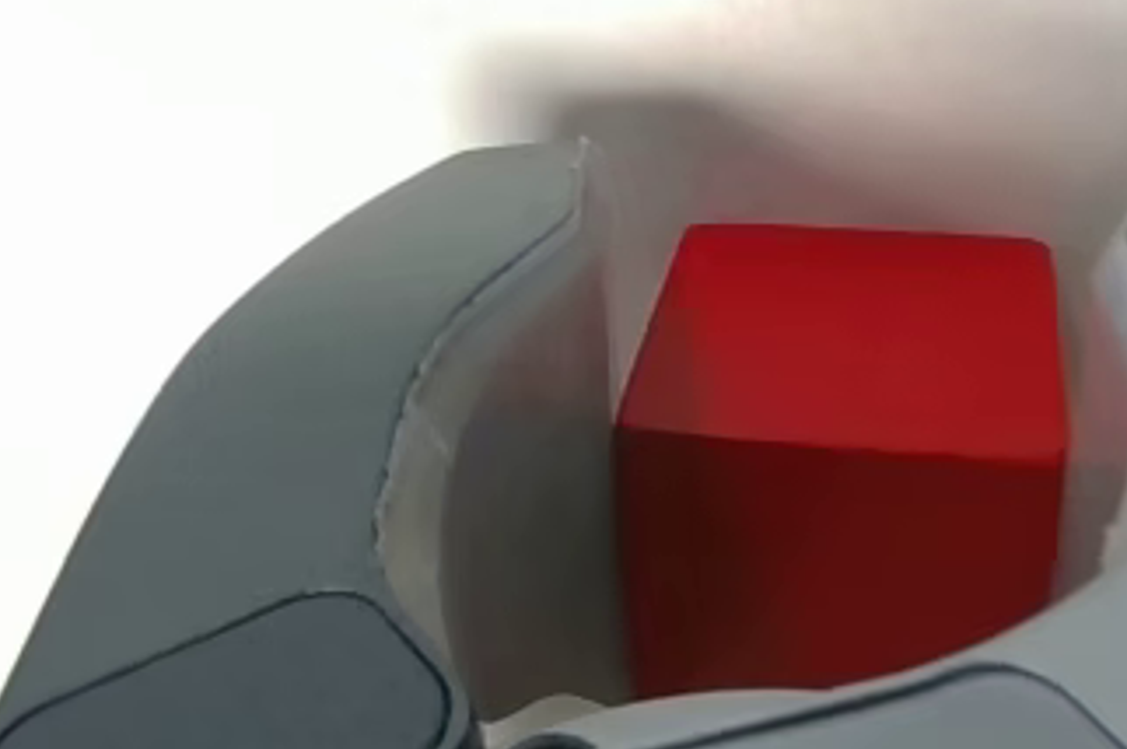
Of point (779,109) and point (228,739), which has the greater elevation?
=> Point (228,739) is higher.
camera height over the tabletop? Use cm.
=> The camera is at 13.5cm.
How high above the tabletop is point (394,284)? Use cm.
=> Its height is 5.6cm.
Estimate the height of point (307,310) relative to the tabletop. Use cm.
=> It's 6.0cm up.
